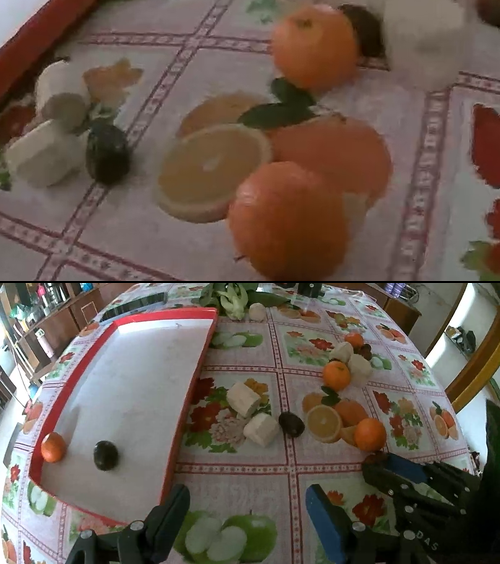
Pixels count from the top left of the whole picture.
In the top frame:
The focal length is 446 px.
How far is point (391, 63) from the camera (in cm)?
17.6
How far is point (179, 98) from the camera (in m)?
0.197
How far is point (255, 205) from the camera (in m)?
0.120
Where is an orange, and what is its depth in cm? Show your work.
Position in the image: (289, 224)
Edges: (242, 183), (339, 267)
Apparent size = sqrt((339 - 242)^2 + (267 - 183)^2) = 128 px
Physical size: about 3.6 cm
Distance from the camera = focal length * physical size / apparent size = 446 * 3.6 / 128 = 12.5 cm
